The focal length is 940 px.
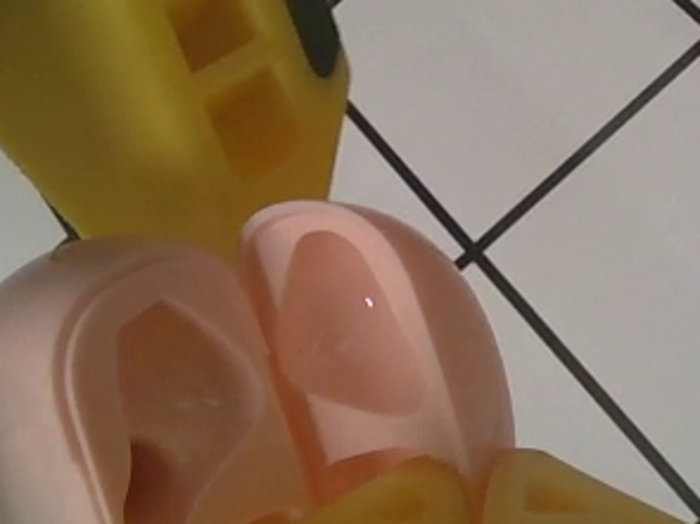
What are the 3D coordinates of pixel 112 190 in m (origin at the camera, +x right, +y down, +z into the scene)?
(-0.025, -0.008, 0.102)

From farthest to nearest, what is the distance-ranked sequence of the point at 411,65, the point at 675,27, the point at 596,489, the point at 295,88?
the point at 411,65, the point at 675,27, the point at 295,88, the point at 596,489

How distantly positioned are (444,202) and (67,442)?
21.8 cm

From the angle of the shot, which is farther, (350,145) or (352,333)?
(350,145)

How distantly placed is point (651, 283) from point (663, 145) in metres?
0.042

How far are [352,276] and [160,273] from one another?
0.056 feet

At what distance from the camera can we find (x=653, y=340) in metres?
0.262

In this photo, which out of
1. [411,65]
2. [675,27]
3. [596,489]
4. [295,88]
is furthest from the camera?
[411,65]

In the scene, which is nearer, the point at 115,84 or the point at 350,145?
the point at 115,84

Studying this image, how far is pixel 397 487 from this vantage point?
85 mm

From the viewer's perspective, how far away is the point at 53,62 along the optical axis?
0.096m

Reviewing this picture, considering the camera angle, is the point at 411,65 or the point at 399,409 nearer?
the point at 399,409

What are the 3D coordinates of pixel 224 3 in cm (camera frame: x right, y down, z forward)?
(-1.3, -2.8, 10.0)

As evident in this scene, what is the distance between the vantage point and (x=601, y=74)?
11.04 inches

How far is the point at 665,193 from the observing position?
0.268 metres

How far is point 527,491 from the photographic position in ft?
0.270

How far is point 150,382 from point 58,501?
0.039 feet

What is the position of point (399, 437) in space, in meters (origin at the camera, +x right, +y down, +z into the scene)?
(0.005, 0.016, 0.089)

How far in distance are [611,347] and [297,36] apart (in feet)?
0.609

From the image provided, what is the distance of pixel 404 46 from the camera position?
0.305m

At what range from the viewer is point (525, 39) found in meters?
0.291

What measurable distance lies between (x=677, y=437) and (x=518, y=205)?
0.266 feet

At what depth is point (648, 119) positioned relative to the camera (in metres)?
0.273
